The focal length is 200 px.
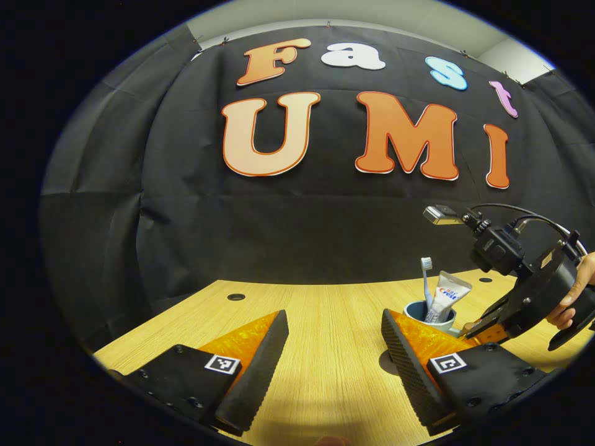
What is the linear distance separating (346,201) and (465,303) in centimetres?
48.4

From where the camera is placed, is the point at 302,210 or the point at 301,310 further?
the point at 302,210

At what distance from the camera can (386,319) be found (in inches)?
4.52

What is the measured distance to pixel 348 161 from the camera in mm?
522

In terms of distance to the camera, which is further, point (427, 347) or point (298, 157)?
point (298, 157)

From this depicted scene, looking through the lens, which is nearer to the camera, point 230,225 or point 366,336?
point 366,336

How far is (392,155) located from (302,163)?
0.874 ft

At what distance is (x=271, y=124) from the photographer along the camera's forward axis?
0.513m

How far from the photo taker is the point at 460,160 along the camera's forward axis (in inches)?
18.97

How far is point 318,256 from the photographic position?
59.4 centimetres

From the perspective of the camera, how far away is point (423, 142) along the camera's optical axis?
484mm

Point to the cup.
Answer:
(429, 312)

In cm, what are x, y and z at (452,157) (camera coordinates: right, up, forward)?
(50.9, 26.2, 48.3)

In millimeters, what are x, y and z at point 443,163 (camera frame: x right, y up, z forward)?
(465, 232, 492)

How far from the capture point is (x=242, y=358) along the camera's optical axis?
74mm

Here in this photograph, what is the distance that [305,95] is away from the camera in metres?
0.483

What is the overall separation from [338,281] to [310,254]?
14.3 cm

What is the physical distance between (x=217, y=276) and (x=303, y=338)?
16.73 inches
